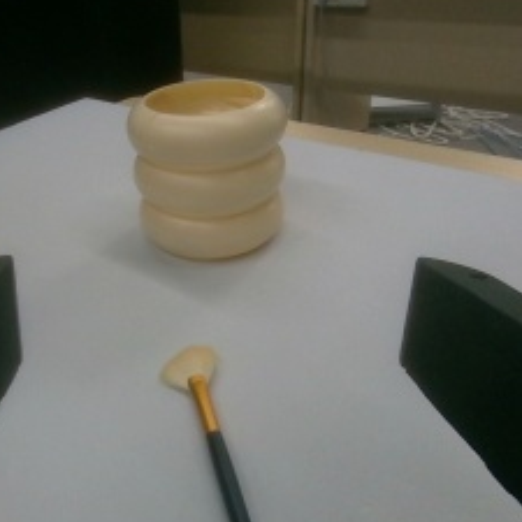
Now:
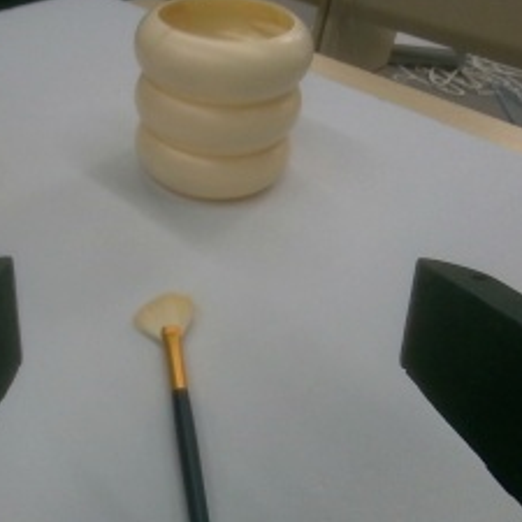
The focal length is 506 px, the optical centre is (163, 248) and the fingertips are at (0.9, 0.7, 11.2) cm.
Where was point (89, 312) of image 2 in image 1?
[116, 373]
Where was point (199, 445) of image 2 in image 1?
[239, 484]
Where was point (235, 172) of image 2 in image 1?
[235, 230]
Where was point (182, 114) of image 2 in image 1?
[178, 184]
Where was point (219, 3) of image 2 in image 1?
[196, 87]
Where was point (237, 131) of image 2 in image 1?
[230, 191]
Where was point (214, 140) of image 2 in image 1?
[211, 203]
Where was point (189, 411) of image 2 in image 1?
[225, 452]
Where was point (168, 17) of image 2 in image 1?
[153, 105]
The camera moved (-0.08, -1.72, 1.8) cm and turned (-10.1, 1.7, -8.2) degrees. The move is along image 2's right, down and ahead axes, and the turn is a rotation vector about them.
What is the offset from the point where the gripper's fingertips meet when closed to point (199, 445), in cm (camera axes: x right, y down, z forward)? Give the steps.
Match in image 1: (239, 484)
Lens distortion: small
Corrected for the turn = (239, 484) rotated by (10.1, -1.7, 8.2) degrees = (193, 389)
Shift in y = 389 - 445 = -56 px
Pixels from centre = 389 - 248 = 141 px
Depth = (focal length * move down - pixels from centre * move ahead) / shift = (506 * (-1.72) - 141 * 1.8) / (-56) = (-870.32 - 253.8) / (-56) = -1124.12 / (-56) = 20.1 cm
Right of the camera = (x - centre x) * depth / focal length = (199 - 163) * 20.1 / 506 = 1.4 cm
Down from the camera = (y - centre y) * depth / focal length = (445 - 248) * 20.1 / 506 = 7.8 cm
Offset = (right, down, depth) - fingertips = (1.4, 7.8, 20.1) - (0.9, 0.7, 11.2) = (0.5, 7.1, 8.9) cm
Between the fingers? no
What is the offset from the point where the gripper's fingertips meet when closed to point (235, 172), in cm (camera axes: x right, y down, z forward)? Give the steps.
Match in image 1: (235, 230)
Lens distortion: small
Corrected for the turn = (235, 230) rotated by (10.1, -1.7, 8.2) degrees = (229, 149)
Shift in y = 149 - 172 = -23 px
Pixels from centre = 149 - 248 = -99 px
Depth = (focal length * move down - pixels from centre * move ahead) / shift = (506 * (-1.72) - (-99) * 1.8) / (-23) = (-870.32 - (-178.2)) / (-23) = -692.12 / (-23) = 30.1 cm
Right of the camera = (x - centre x) * depth / focal length = (235 - 163) * 30.1 / 506 = 4.3 cm
Down from the camera = (y - centre y) * depth / focal length = (172 - 248) * 30.1 / 506 = -4.5 cm
Offset = (right, down, depth) - fingertips = (4.3, -4.5, 30.1) - (0.9, 0.7, 11.2) = (3.4, -5.2, 18.9) cm
Between the fingers? no
